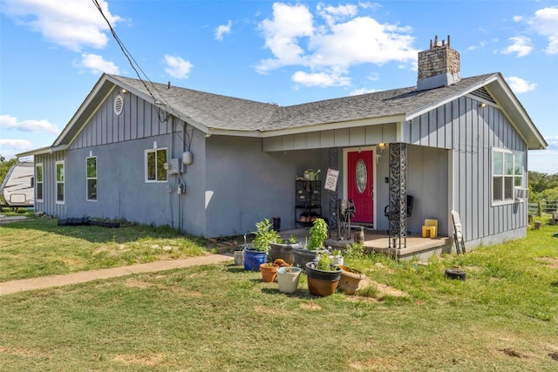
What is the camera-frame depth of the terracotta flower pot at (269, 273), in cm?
565.6
